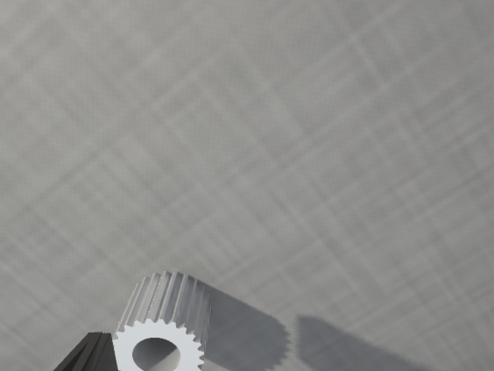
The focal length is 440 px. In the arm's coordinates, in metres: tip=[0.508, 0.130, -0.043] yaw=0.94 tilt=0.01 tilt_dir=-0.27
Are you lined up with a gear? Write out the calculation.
Gear: at (170, 319)
Spot straight below the gripper: (298, 256)
Gap right in the image ≈ -0.035 m
Gap up in the image ≈ -0.006 m
Image right, in the arm's axes = (cos(yaw), sin(yaw)) = (cos(0.94), sin(0.94)) = (0.590, 0.808)
Image up, in the arm's axes = (-sin(yaw), cos(yaw)) = (-0.808, 0.590)
Move = gap right × image right + gap up × image up = -0.035 × (0.590, 0.808) + (-0.006) × (-0.808, 0.590) = (-0.016, -0.032) m
New position = tip + move = (0.508, 0.130) + (-0.016, -0.032) = (0.492, 0.098) m
Length of the move = √((-0.016)² + (-0.032)²) = 0.036 m
Lined up (within 0.02 m)? 0.036 ≥ 0.02, so no
